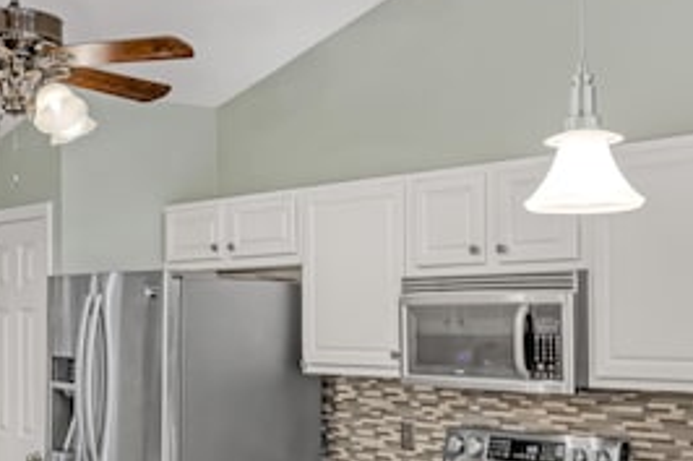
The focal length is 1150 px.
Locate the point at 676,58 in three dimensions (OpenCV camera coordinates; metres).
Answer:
(0.99, -0.51, 3.74)

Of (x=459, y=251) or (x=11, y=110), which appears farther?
(x=459, y=251)

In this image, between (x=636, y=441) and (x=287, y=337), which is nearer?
(x=636, y=441)

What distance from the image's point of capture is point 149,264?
16.6ft

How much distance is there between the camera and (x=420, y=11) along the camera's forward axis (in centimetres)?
446

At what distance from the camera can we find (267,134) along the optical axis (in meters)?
5.04

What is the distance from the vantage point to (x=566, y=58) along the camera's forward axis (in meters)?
4.02

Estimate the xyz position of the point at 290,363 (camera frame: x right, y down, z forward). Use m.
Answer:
(-0.22, 0.52, 4.47)

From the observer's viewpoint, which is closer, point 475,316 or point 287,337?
point 475,316

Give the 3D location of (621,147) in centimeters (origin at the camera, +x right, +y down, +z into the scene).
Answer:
(78, -23, 350)

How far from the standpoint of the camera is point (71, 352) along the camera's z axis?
4.39 metres

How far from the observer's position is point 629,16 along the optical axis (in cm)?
386

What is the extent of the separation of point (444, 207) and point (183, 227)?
57.0 inches

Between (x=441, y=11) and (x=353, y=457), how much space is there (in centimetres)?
172

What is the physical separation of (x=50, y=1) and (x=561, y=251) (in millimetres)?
1934

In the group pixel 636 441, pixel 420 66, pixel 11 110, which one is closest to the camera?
pixel 11 110

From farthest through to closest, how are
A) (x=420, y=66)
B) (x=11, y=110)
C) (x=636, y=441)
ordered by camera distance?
(x=420, y=66) → (x=636, y=441) → (x=11, y=110)

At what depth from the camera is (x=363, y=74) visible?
4.65m

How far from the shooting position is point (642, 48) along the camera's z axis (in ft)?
12.6

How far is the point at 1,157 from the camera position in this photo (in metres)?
5.19

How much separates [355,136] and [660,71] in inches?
50.4

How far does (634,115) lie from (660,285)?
68 cm

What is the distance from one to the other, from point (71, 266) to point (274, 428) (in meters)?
1.15
